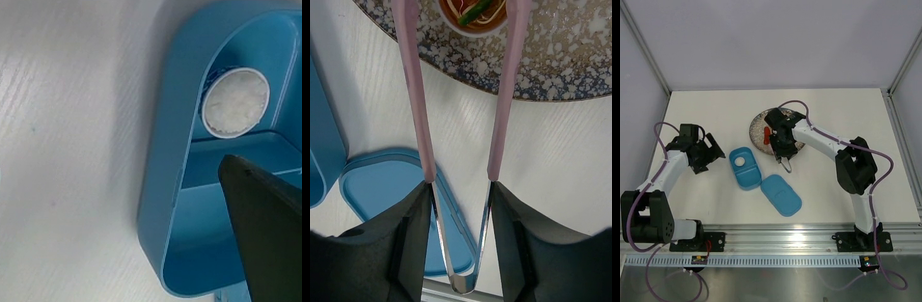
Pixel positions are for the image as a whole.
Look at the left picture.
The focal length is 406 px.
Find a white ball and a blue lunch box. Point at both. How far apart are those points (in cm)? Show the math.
White ball: pixel (233, 102), depth: about 21.8 cm
Blue lunch box: pixel (156, 172), depth: about 23.5 cm
Offset across the image: about 5.7 cm
Depth offset = 23.5 - 21.8 = 1.7 cm
Total distance = sqrt(offset across the image^2 + depth offset^2) = sqrt(5.7^2 + 1.7^2) = 5.9 cm
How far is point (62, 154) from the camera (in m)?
0.227
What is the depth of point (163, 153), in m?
0.225
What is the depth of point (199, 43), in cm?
19.3
